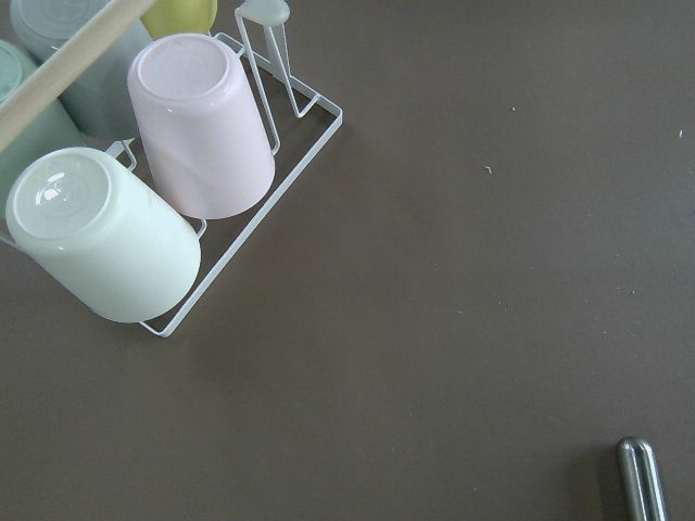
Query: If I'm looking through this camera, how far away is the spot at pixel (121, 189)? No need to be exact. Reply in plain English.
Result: The camera's distance to the spot at pixel (121, 189) comes out to 234 mm.
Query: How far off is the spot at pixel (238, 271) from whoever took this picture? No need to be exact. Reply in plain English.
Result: In camera coordinates, the spot at pixel (238, 271) has a depth of 391 mm.
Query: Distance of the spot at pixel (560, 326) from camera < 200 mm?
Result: no
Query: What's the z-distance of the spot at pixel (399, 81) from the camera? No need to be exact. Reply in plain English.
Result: The spot at pixel (399, 81) appears at a camera distance of 442 mm.
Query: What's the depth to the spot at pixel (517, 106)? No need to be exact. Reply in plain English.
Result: The distance between the lens and the spot at pixel (517, 106) is 439 mm.
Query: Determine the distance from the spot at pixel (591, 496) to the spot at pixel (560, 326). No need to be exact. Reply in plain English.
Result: A straight line from the spot at pixel (591, 496) to the spot at pixel (560, 326) would be 121 mm long.
